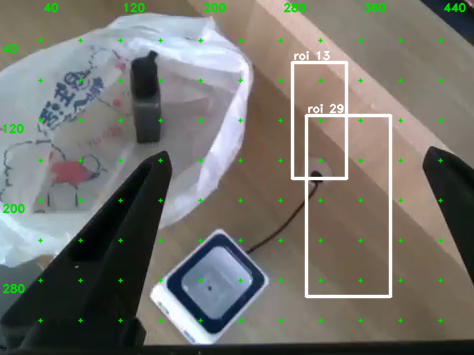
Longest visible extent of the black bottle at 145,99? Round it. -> 12 cm
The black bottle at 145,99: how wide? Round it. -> 4 cm
